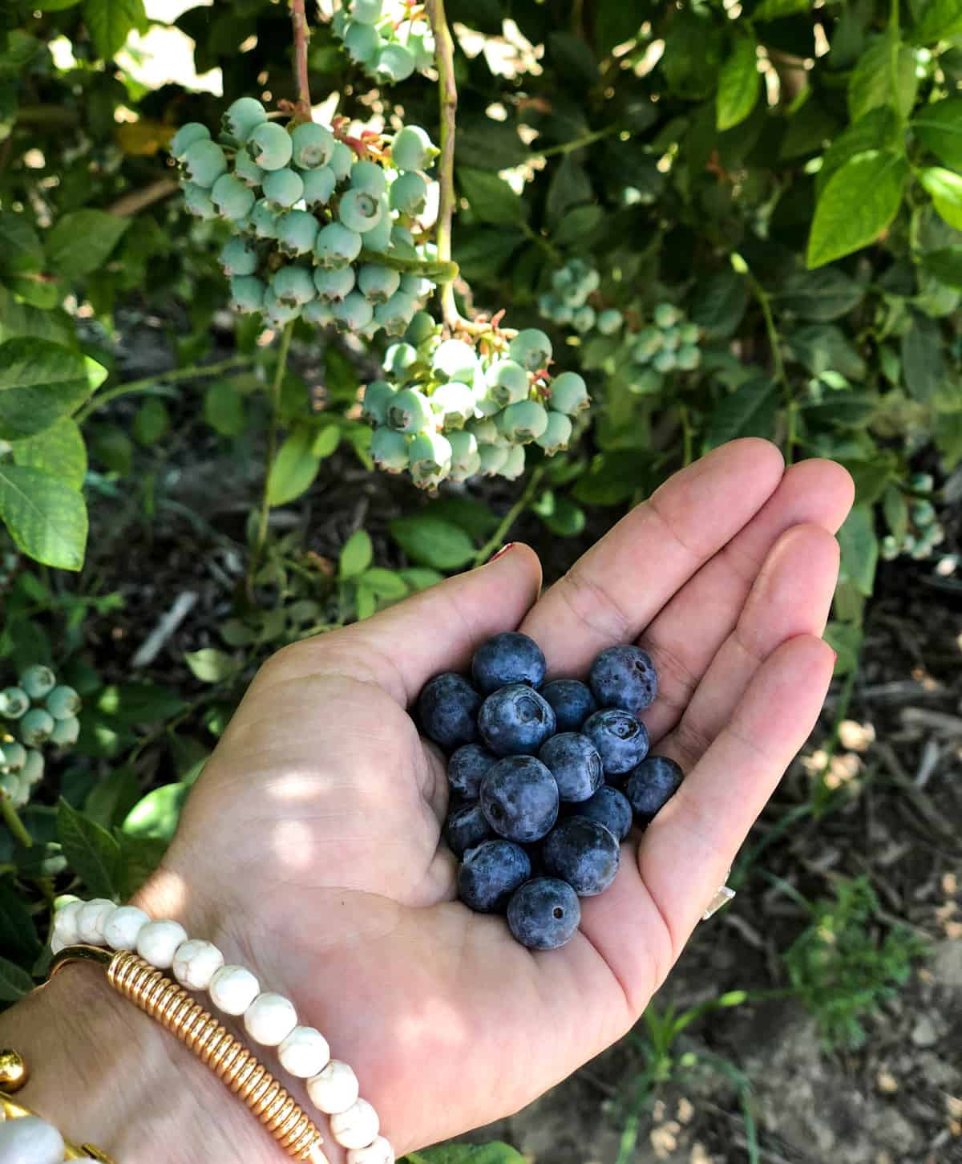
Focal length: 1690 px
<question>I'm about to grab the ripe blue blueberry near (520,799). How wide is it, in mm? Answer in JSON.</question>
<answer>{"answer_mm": 17}</answer>
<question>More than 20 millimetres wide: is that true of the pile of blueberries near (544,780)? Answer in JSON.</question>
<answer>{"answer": true}</answer>
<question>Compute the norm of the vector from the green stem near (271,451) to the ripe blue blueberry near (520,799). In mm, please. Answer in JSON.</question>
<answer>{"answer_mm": 130}</answer>
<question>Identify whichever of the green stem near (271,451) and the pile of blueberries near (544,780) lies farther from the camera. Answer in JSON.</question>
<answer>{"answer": "green stem"}</answer>
